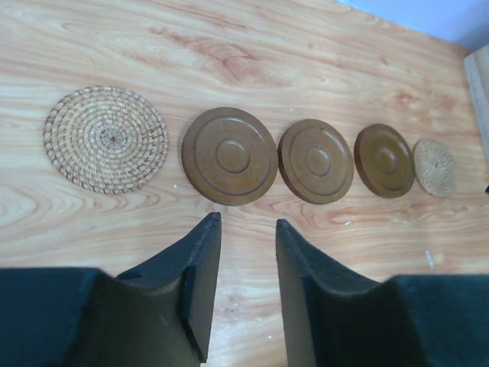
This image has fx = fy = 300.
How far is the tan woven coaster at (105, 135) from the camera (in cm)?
29.7
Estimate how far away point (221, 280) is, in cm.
30.0
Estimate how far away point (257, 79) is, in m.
0.37
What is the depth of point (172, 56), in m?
0.33
